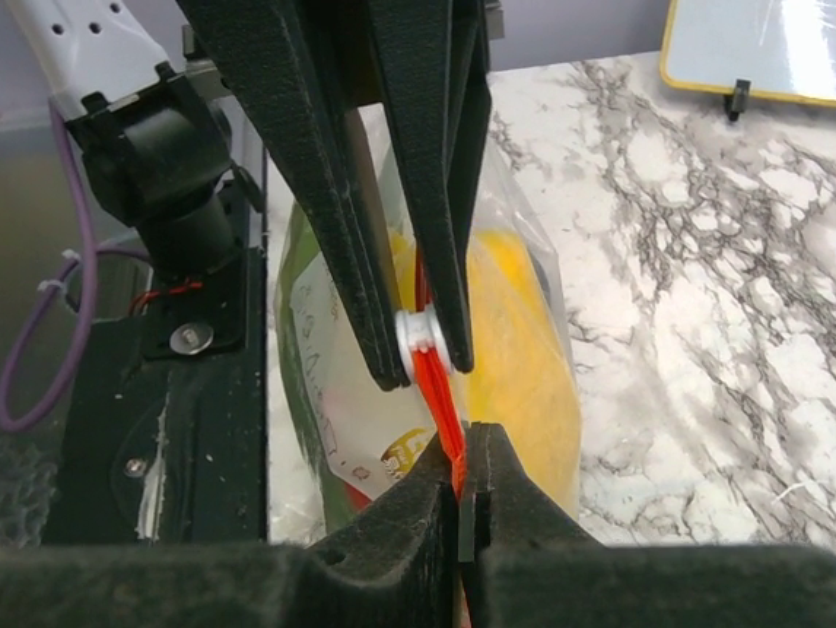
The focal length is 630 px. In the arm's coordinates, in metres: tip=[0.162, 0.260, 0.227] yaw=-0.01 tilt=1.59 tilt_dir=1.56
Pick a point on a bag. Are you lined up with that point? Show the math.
Bag: pixel (365, 430)
Where the gripper would land if it went straight down: (471, 432)
Error right in the picture ≈ -0.030 m
Error up in the picture ≈ 0.016 m
Picture right, in the arm's axes = (cos(yaw), sin(yaw)) = (cos(-0.01), sin(-0.01)) = (1.000, -0.010)
Picture up, in the arm's axes = (-sin(yaw), cos(yaw)) = (0.010, 1.000)
Move = error right · picture right + error up · picture up = -0.030 · (1.000, -0.010) + 0.016 · (0.010, 1.000) = (-0.030, 0.016) m
Target = tip + move = (0.162, 0.260) + (-0.030, 0.016) = (0.132, 0.276) m
Distance to move = √((-0.030)² + 0.016²) = 0.034 m
Lined up (within 0.02 m)? 0.034 ≥ 0.02, so no
